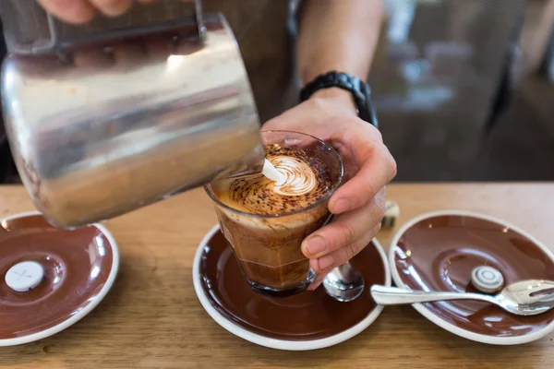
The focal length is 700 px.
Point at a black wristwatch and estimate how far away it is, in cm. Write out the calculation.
Pixel: (348, 86)
Endpoints: (314, 79), (374, 107)
Size in pixels = √((374 - 314)² + (107 - 79)²) = 66 px
Physical size ≈ 5.6 cm
Depth = focal length · physical size / size in pixels = 700 · 5.6 / 66 = 59.4 cm
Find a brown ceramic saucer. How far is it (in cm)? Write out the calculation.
Pixel: (287, 311)
Endpoints: (195, 289), (379, 313)
Size in pixels = √((379 - 195)² + (313 - 289)²) = 186 px
Physical size ≈ 13.2 cm
Depth = focal length · physical size / size in pixels = 700 · 13.2 / 186 = 49.7 cm
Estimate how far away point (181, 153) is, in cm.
38.6
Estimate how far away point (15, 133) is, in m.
0.37
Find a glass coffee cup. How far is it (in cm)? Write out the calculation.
Pixel: (278, 231)
Endpoints: (254, 290), (311, 136)
Size in pixels = √((311 - 254)² + (290 - 136)²) = 164 px
Physical size ≈ 11.4 cm
Depth = focal length · physical size / size in pixels = 700 · 11.4 / 164 = 48.7 cm
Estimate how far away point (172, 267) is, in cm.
54.2
